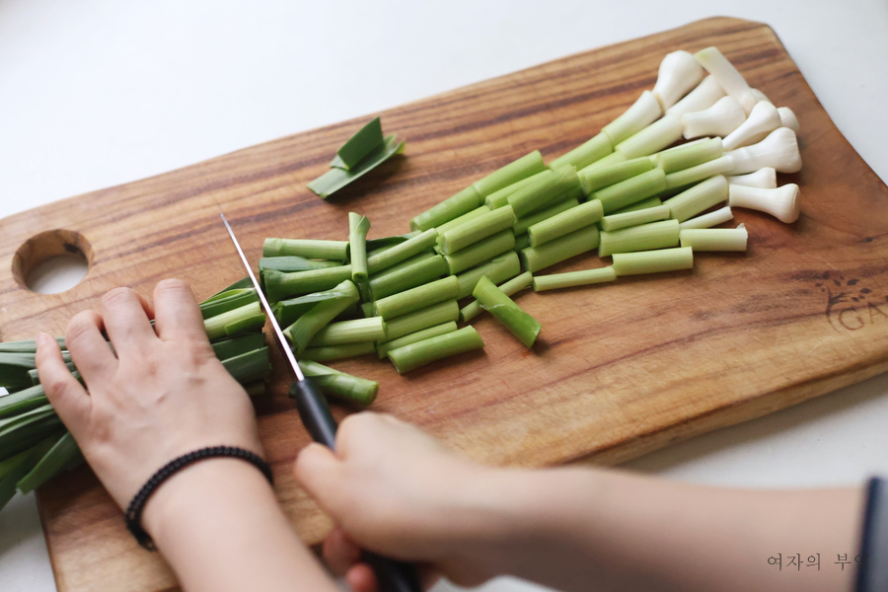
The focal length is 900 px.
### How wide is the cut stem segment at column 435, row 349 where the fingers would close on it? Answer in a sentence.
The real-world width of the cut stem segment at column 435, row 349 is close to 1.1 cm.

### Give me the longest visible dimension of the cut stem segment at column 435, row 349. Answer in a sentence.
The overall length of the cut stem segment at column 435, row 349 works out to 4.4 cm.

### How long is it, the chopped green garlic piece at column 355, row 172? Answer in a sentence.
The maximum extent of the chopped green garlic piece at column 355, row 172 is roughly 5.6 cm.

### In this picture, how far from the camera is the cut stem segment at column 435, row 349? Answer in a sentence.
Measured from the camera, the cut stem segment at column 435, row 349 is 43.0 cm away.

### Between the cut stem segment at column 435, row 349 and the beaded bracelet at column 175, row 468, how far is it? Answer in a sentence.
distance from the beaded bracelet at column 175, row 468 to the cut stem segment at column 435, row 349 is roughly 13.3 cm

